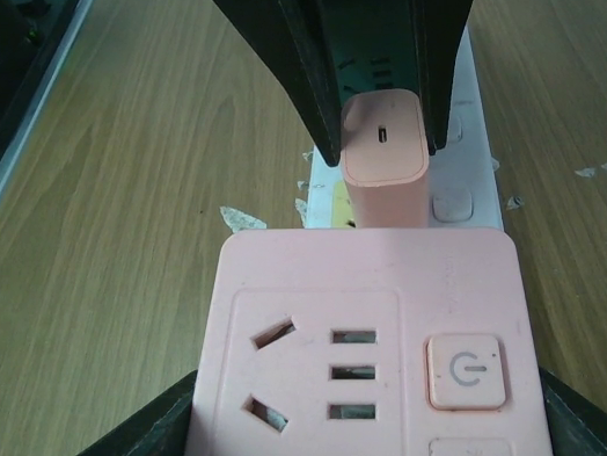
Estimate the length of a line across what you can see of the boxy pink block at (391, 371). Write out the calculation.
Actual span ≈ 5.8 cm
Edge pixels: (198, 371), (538, 371)
Span in the image = 538 - 198 = 340 px
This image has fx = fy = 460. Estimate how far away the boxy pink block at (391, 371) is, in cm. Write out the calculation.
Depth = focal length × actual span / span in the image = 460 × 5.8 / 340 = 7.8 cm
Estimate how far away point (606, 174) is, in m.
0.212
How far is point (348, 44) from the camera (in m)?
0.186
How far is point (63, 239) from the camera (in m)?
0.237
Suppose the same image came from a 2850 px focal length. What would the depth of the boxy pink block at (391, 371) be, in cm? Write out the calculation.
Depth = focal length × actual span / span in the image = 2850 × 5.8 / 340 = 48.6 cm
